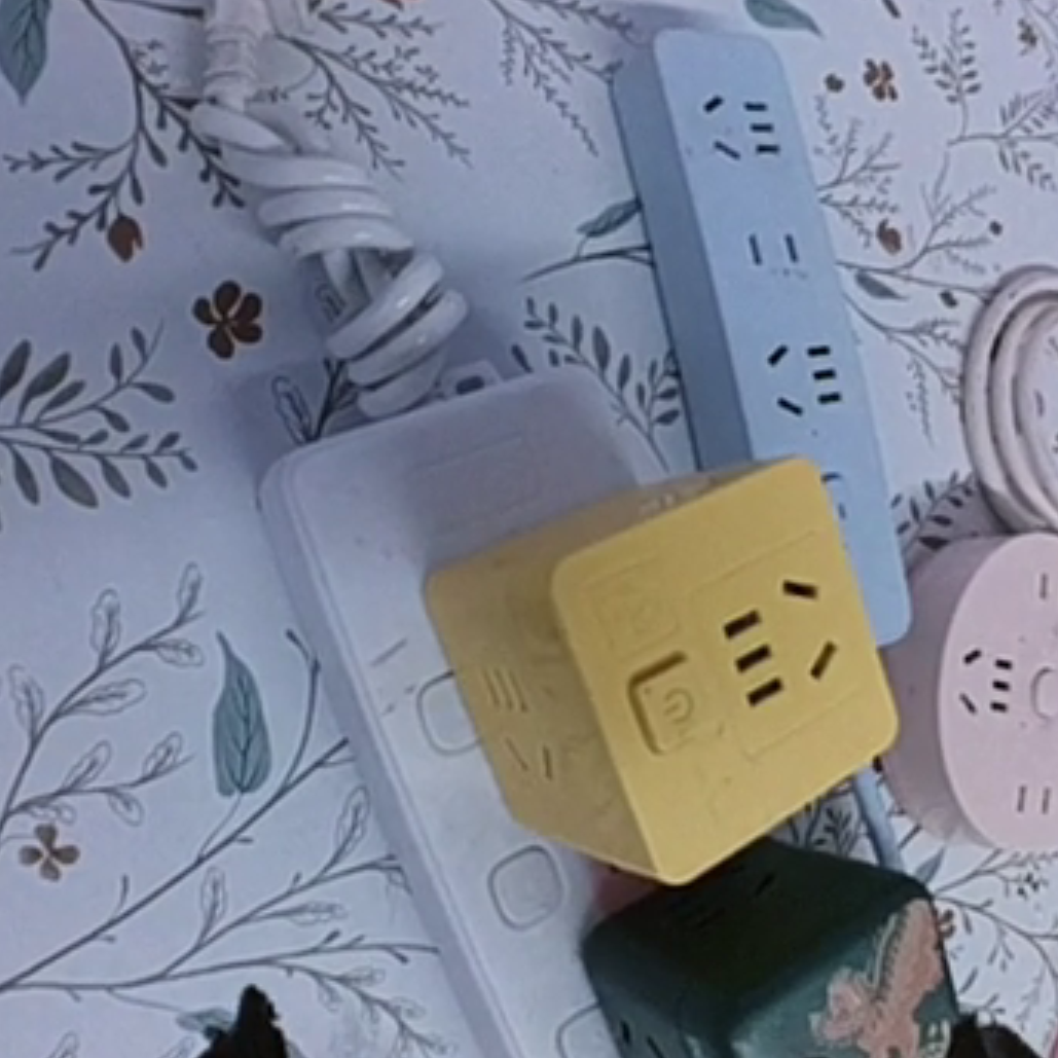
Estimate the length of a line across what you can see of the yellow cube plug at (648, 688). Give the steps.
True span ≈ 7.8 cm
Endpoints: (488, 753), (861, 604)
Apparent span = √((861 − 488)² + (753 − 604)²) = 402 px
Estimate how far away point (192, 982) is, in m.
0.21
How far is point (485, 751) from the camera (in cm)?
21.4
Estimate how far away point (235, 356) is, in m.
0.22
